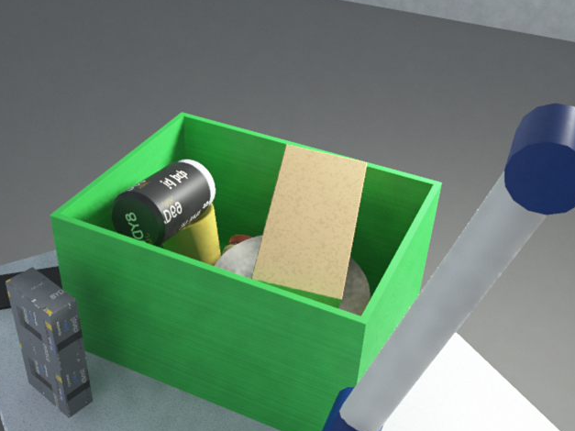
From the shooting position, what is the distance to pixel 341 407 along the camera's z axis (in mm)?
703

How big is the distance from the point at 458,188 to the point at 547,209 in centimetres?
208.6

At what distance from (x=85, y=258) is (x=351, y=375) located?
349mm

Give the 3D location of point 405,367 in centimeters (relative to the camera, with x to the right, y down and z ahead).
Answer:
(9.9, 12.8, 61.6)

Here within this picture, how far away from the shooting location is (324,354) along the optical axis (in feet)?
2.62

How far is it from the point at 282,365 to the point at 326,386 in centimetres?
5.5

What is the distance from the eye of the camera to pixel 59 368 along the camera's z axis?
851mm

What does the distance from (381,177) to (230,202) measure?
0.853 feet

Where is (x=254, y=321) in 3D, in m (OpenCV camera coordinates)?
(-0.037, 0.118, 0.819)

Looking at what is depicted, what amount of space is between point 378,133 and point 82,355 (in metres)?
2.08

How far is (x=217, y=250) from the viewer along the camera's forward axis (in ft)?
3.36

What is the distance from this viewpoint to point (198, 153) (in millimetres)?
1117

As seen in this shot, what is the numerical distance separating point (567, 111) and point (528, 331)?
5.217ft

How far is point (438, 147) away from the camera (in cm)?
274.6

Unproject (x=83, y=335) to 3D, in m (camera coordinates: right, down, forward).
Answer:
(-0.271, 0.159, 0.977)

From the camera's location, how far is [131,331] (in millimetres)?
927

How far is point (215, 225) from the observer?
1.01 m

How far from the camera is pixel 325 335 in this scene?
783mm
